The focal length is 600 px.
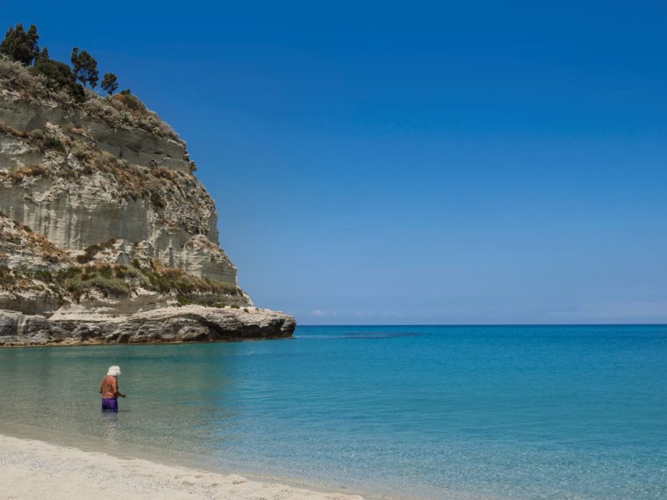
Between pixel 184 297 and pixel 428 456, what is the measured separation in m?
45.4

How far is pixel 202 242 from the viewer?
6046 centimetres

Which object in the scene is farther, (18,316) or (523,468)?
(18,316)

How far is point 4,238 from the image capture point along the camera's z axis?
42.0 m

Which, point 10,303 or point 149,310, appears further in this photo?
point 149,310

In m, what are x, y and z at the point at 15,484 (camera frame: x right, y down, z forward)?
(-4.20, 3.11, 8.02)

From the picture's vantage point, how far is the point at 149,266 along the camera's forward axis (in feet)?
176

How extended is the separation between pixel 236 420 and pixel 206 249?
46.7 metres

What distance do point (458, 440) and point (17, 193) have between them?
43525 mm

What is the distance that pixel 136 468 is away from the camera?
30.7ft

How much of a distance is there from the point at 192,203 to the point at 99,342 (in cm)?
2165

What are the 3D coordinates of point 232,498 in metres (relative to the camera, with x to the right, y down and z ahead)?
(-1.31, 3.23, 7.80)

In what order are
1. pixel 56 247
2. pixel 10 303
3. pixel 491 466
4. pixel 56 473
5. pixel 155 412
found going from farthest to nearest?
pixel 56 247 > pixel 10 303 > pixel 155 412 > pixel 491 466 > pixel 56 473

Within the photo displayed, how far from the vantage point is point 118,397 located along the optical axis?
59.3 feet

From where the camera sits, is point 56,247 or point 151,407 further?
point 56,247

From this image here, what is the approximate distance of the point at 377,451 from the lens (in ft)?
37.8

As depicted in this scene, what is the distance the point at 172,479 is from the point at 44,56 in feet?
215

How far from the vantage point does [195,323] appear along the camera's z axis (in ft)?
165

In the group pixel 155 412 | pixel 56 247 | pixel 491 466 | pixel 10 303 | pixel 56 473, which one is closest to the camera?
pixel 56 473

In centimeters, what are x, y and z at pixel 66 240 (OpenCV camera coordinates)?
(-2117, -76, 4801)

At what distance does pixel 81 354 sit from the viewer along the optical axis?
34.5 metres

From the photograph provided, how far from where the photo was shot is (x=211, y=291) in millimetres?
57646

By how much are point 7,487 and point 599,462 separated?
31.3 feet
